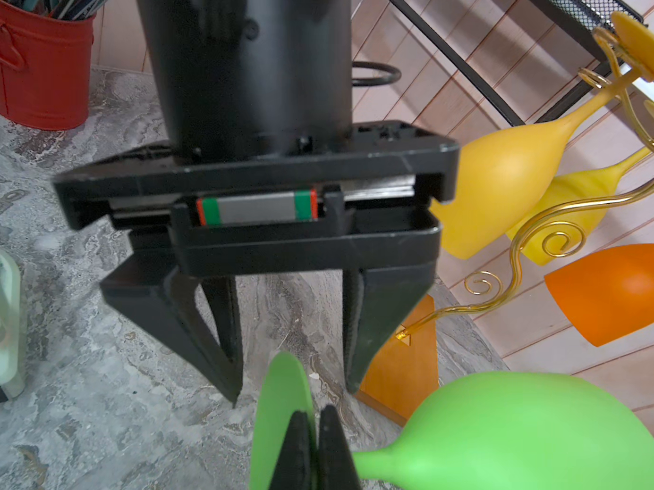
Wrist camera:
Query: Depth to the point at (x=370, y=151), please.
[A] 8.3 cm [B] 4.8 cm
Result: A
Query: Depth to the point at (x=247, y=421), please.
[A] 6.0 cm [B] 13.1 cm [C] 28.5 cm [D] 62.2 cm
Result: C
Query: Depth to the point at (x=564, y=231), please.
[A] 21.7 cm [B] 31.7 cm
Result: B
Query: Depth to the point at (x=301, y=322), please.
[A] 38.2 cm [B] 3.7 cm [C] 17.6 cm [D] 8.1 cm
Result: A
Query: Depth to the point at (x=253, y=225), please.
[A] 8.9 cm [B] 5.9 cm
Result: A
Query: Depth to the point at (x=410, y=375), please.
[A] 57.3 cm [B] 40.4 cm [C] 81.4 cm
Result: B
